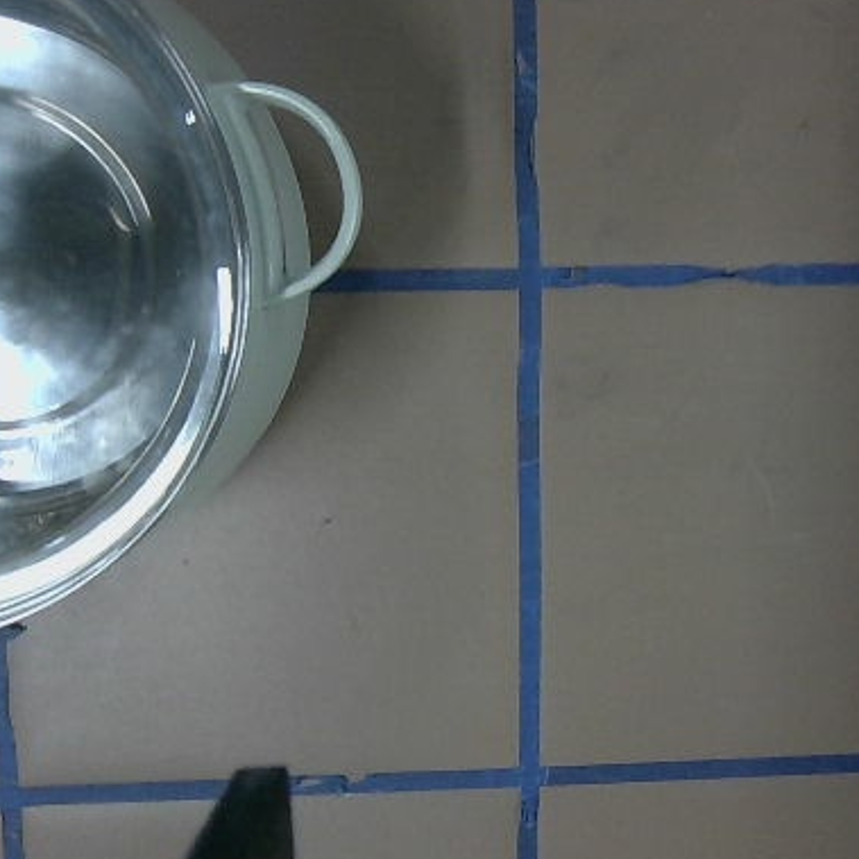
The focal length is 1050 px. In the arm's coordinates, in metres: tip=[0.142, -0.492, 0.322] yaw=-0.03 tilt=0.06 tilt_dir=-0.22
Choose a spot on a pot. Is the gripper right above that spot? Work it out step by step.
Pot: pixel (55, 273)
Where the gripper would land: (513, 458)
Error right in the image ~ -0.183 m
Error up in the image ~ 0.086 m
Image right, in the arm's axes = (cos(yaw), sin(yaw)) = (cos(-0.03), sin(-0.03)) = (1.000, -0.030)
Image up, in the arm's axes = (-sin(yaw), cos(yaw)) = (0.030, 1.000)
Move = error right * image right + error up * image up = -0.183 * (1.000, -0.030) + 0.086 * (0.030, 1.000) = (-0.180, 0.091) m
New position = tip + move = (0.142, -0.492) + (-0.180, 0.091) = (-0.038, -0.401) m
Distance to move = sqrt((-0.180)**2 + 0.091**2) = 0.202 m
Lined up (within 0.02 m)? 0.202 >= 0.02, so no
